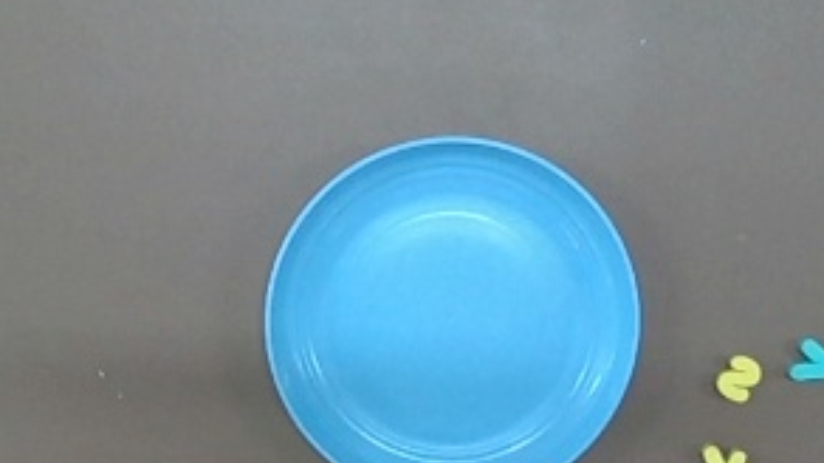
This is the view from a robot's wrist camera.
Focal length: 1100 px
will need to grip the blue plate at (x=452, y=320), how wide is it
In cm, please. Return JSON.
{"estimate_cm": 19.7}
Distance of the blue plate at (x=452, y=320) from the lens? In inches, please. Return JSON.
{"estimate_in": 23.5}
